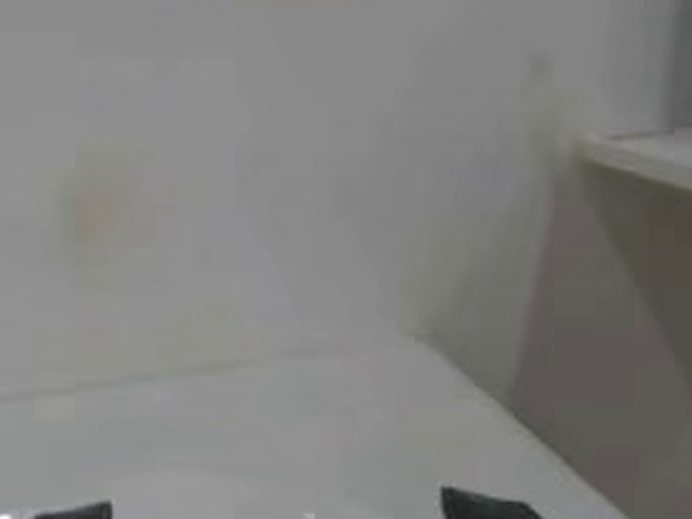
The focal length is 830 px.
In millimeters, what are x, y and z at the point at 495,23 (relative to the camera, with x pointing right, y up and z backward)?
(110, 178, -659)

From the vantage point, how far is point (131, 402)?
1.963ft

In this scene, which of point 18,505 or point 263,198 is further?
point 263,198

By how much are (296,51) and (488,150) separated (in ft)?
0.584

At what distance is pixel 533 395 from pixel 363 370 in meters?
0.195

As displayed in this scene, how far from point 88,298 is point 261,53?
0.221 meters

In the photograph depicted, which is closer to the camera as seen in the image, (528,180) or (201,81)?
(201,81)

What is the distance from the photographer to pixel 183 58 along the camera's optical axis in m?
0.587

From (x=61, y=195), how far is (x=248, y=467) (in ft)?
0.786

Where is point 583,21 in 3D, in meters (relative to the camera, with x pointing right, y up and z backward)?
(0.181, 0.184, -0.683)

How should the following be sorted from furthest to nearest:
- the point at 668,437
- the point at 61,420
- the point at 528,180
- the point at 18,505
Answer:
the point at 668,437
the point at 528,180
the point at 61,420
the point at 18,505

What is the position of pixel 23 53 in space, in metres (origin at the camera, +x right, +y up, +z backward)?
(-0.221, 0.141, -0.550)

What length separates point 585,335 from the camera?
2.504 ft

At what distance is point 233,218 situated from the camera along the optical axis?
0.630 metres

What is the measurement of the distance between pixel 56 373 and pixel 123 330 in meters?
0.062

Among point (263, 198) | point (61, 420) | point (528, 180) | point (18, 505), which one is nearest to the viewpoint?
point (18, 505)

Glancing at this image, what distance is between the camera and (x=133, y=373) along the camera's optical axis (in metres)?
0.633

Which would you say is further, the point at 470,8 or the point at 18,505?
the point at 470,8

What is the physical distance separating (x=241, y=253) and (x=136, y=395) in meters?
0.136

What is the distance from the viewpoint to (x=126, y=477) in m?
0.470

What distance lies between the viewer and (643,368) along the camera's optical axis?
79.3 centimetres

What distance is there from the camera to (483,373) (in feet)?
2.436

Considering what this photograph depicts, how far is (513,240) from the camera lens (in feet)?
2.342
